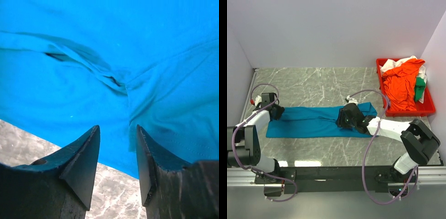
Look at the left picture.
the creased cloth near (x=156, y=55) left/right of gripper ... Right
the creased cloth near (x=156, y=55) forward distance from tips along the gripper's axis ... 71 millimeters
